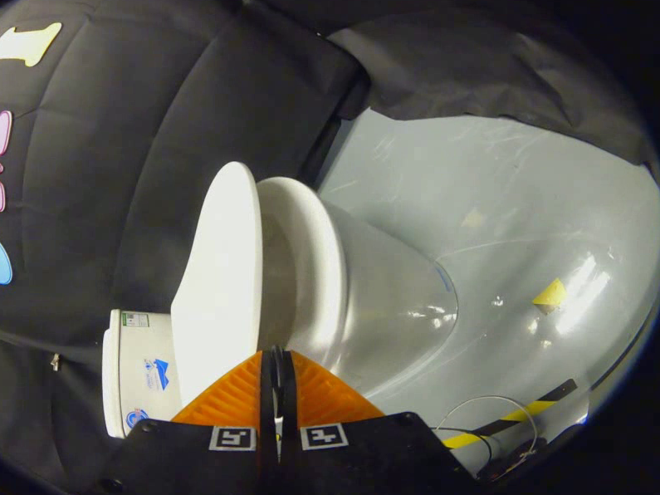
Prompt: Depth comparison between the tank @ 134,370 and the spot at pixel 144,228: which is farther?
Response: The spot at pixel 144,228, by depth.

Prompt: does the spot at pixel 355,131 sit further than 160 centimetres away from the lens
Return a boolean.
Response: false

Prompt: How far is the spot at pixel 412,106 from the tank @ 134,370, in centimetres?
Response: It comes to 109.2 centimetres.

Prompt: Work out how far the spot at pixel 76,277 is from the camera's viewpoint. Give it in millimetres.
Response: That's 654 millimetres.

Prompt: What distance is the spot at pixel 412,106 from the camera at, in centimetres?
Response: 71.1 centimetres.

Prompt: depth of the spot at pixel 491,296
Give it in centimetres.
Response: The depth is 46.1 centimetres.

